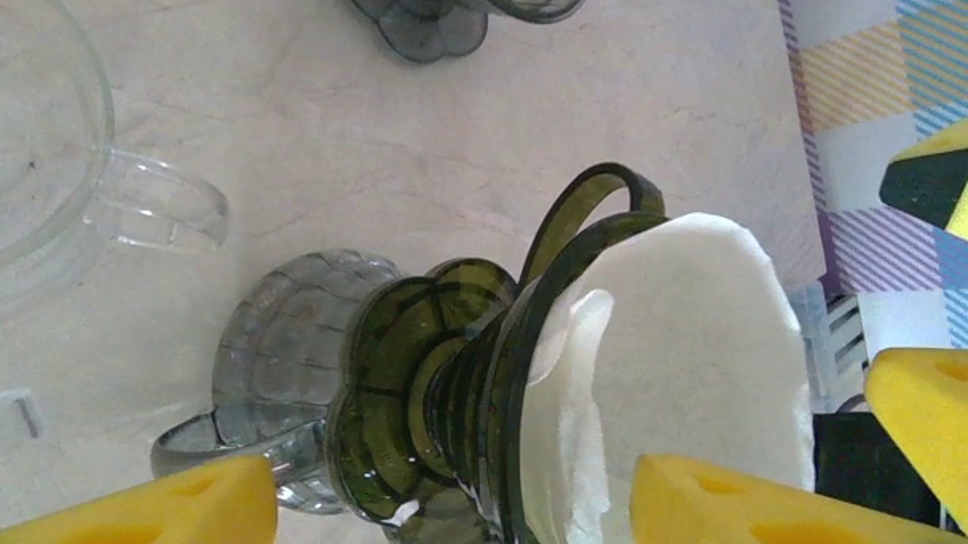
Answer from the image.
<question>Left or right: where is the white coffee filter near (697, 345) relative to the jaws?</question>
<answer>Right.</answer>
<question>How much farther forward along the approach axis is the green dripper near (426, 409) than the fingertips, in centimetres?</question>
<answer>About 8.1 centimetres.</answer>
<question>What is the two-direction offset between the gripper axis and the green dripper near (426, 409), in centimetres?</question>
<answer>Left 0.7 centimetres; down 5.3 centimetres.</answer>
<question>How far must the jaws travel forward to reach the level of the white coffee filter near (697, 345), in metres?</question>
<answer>About 0.059 metres.</answer>
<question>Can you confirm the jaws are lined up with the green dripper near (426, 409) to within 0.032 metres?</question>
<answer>No.</answer>
